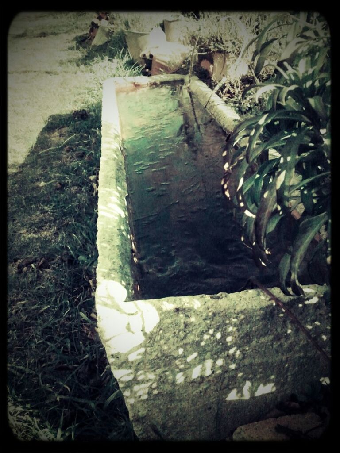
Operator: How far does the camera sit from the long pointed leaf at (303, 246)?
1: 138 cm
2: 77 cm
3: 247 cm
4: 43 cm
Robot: 1
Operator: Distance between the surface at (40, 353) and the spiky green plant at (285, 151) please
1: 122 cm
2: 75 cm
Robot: 1
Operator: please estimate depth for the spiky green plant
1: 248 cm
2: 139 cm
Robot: 2
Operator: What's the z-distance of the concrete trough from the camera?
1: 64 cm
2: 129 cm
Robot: 2
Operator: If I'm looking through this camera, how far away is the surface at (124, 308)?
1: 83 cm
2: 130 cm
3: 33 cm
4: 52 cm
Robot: 2
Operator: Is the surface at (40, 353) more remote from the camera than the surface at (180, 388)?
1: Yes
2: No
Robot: 1
